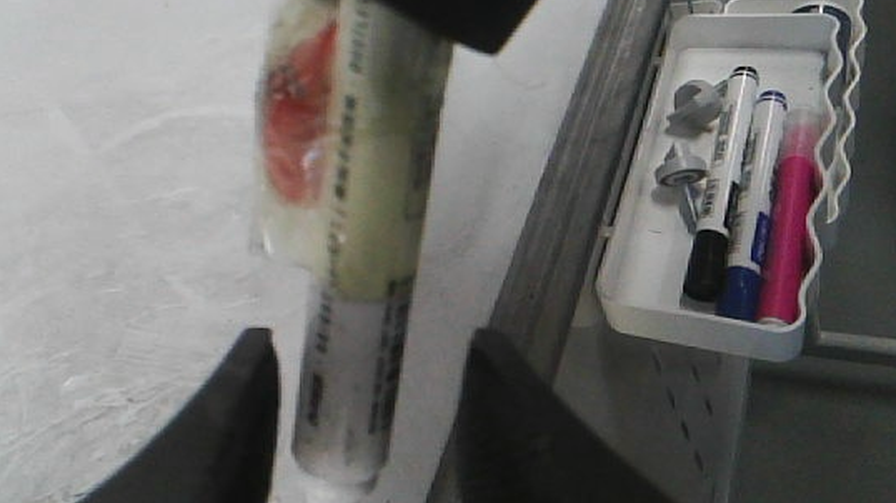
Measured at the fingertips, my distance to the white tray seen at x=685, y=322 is 0.288m.
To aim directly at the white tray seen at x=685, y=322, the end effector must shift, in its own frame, down.
